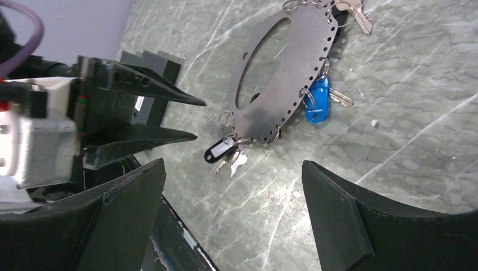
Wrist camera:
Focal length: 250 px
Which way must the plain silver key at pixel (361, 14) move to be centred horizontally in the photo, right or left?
left
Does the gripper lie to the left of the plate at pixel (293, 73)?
Yes.
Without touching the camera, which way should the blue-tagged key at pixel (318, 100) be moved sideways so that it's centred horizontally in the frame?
left
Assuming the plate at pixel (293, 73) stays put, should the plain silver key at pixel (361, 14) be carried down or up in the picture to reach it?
down
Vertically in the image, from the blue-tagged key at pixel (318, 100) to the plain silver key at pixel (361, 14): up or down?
up
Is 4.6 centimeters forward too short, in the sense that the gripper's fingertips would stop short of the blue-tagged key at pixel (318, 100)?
Yes.
